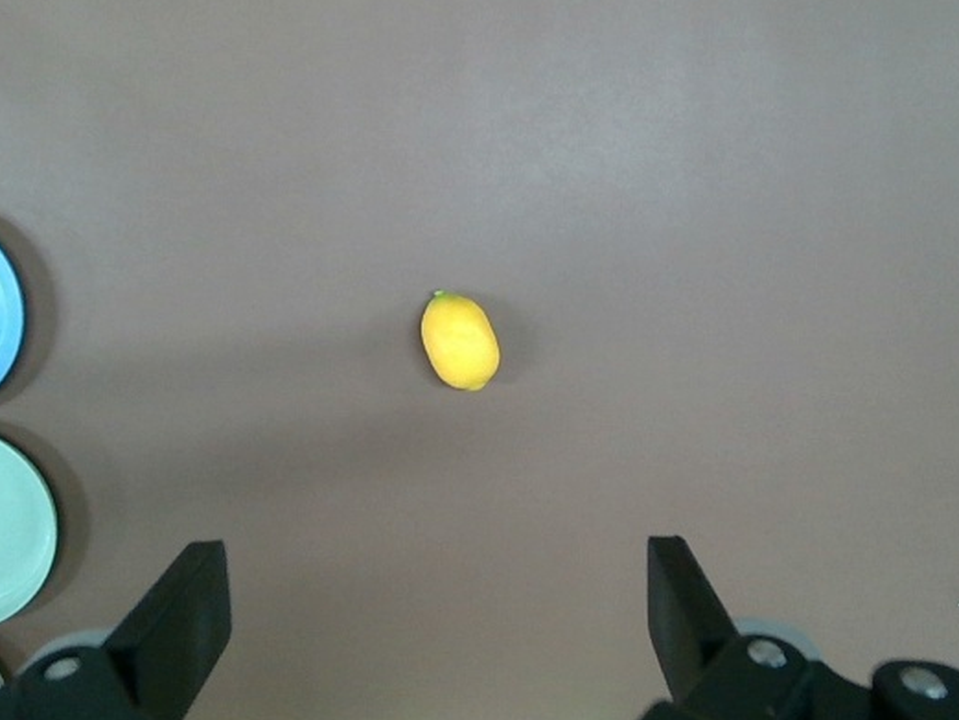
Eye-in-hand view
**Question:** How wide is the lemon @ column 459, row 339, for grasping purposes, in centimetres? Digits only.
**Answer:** 5.6

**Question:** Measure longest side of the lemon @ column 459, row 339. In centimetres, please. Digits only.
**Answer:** 9.0

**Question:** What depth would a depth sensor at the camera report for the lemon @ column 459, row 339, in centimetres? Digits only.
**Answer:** 59.4

